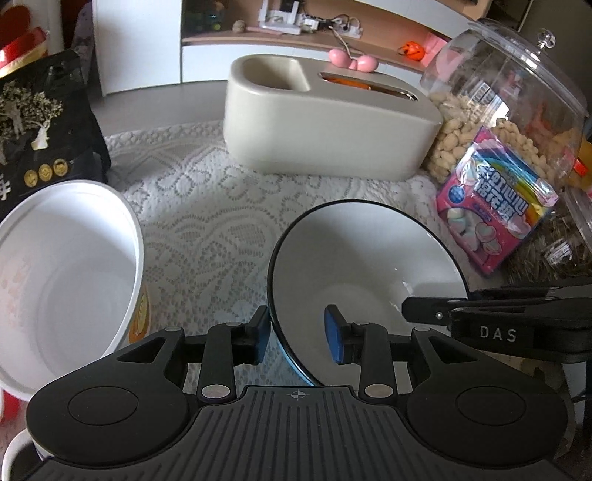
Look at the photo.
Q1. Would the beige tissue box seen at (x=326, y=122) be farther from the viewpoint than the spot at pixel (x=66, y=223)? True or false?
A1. True.

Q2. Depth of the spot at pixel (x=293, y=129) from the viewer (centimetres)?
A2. 24 cm.

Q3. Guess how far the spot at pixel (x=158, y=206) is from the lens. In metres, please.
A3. 0.24 m.

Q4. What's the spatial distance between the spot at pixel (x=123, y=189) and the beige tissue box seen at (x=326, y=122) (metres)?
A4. 0.22 m.

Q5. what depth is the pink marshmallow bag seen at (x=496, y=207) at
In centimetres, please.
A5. 26 cm.

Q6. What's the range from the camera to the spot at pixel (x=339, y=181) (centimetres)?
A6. 31 cm.

